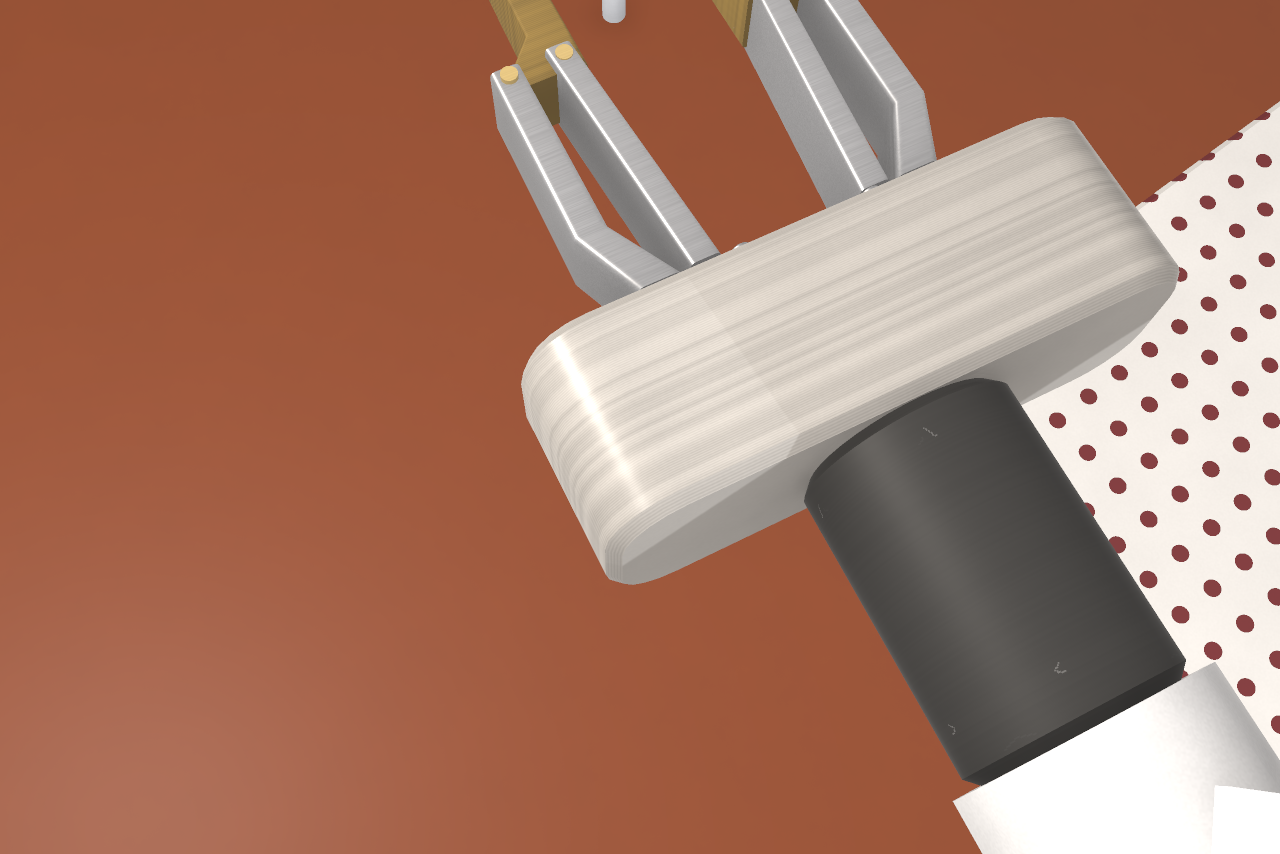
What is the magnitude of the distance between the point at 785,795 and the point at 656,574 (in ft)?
3.45

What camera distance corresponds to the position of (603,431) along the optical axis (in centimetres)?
28.5

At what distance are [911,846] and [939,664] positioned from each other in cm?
109.4

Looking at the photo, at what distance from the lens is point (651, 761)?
1322 mm

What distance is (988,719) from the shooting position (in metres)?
0.27

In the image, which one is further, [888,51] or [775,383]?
[888,51]

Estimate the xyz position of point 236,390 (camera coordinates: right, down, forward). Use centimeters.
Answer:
(-43.5, -3.9, 145.7)

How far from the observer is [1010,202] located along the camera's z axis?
1.001 feet

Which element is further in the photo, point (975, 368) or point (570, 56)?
point (570, 56)

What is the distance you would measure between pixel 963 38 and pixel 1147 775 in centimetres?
150.2

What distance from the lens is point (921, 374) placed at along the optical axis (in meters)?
0.29

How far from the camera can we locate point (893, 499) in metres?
0.28

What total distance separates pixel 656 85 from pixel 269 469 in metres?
0.63

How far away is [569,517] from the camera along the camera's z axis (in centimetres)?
141.0

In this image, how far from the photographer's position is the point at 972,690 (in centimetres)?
27.5

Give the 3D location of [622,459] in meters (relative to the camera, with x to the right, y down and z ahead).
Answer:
(-0.004, 0.007, 0.283)

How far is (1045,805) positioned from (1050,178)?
0.455ft

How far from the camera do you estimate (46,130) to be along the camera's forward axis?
5.151ft

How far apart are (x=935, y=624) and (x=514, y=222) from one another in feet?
4.26

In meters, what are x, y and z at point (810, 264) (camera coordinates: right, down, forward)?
(0.038, -0.036, 0.298)
